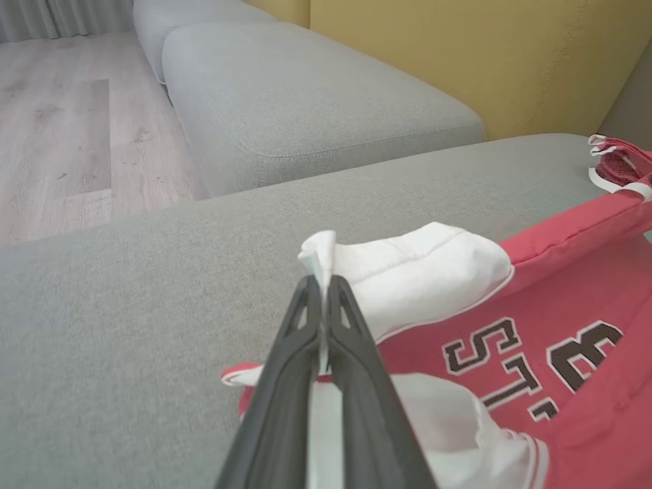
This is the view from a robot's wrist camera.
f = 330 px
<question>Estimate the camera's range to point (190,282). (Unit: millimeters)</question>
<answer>Point (190,282) has a depth from the camera of 267 mm.</answer>
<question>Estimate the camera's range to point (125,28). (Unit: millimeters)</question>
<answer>Point (125,28) has a depth from the camera of 2766 mm.</answer>
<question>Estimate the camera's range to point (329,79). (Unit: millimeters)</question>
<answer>Point (329,79) has a depth from the camera of 733 mm.</answer>
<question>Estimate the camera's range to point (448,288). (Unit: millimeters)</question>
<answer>Point (448,288) has a depth from the camera of 138 mm.</answer>
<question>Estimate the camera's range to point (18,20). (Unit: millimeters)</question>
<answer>Point (18,20) has a depth from the camera of 2431 mm.</answer>
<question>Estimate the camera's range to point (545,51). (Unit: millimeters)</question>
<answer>Point (545,51) has a depth from the camera of 637 mm.</answer>
